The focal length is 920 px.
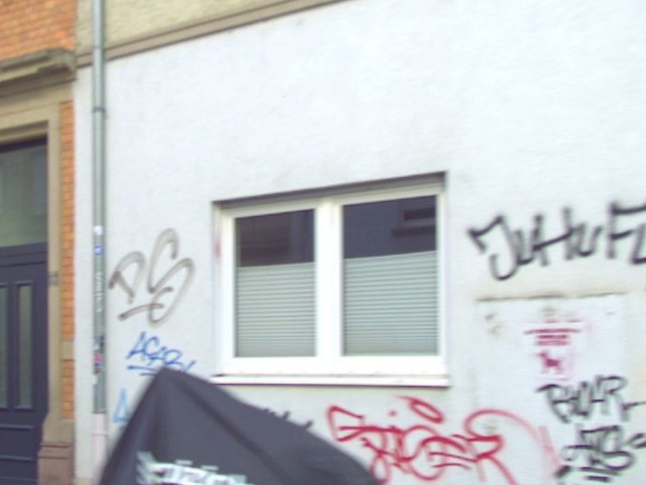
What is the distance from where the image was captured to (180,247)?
7.25m

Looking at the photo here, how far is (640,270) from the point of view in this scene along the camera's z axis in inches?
229

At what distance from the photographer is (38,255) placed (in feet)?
26.8

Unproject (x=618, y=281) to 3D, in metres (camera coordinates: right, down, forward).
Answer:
(1.69, 0.24, 5.84)

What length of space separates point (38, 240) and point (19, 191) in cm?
56

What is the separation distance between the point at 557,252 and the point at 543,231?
148 mm

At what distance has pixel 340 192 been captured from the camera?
6831 mm

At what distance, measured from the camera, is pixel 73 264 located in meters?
7.70

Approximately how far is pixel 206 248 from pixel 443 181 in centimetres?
186

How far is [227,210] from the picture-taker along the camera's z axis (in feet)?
23.7

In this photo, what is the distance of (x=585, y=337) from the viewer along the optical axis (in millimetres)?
5894

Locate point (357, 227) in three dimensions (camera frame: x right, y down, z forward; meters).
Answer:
(0.38, -0.17, 11.88)

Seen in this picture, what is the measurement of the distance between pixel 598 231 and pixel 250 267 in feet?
8.30

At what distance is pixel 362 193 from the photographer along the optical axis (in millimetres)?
6752

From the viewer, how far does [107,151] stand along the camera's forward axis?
25.2 feet

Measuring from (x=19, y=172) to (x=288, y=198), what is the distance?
12.6 feet

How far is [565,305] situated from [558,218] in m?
0.52

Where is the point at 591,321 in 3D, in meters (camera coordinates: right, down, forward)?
(1.56, 0.47, 5.90)
